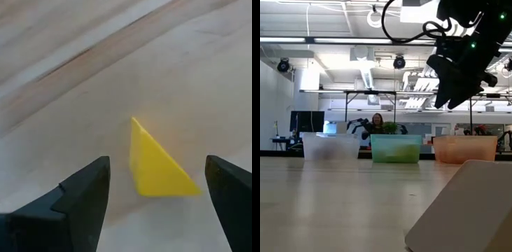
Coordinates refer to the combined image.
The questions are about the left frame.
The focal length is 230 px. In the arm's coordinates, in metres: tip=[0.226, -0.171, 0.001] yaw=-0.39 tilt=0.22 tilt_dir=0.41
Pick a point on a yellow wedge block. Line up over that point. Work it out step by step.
Yellow wedge block: pixel (156, 168)
Where the gripper would land: (161, 167)
Error right in the image ≈ -0.005 m
Error up in the image ≈ 0.003 m
Image right, in the arm's axes = (cos(yaw), sin(yaw)) = (cos(-0.39), sin(-0.39)) = (0.925, -0.380)
Image up, in the arm's axes = (-sin(yaw), cos(yaw)) = (0.380, 0.925)
Move = error right × image right + error up × image up = -0.005 × (0.925, -0.380) + 0.003 × (0.380, 0.925) = (-0.003, 0.005) m
New position = tip + move = (0.226, -0.171) + (-0.003, 0.005) = (0.223, -0.166) m
Distance to move = √((-0.003)² + 0.005²) = 0.006 m
Lined up before the move (within 0.02 m)? 0.006 < 0.02, so yes
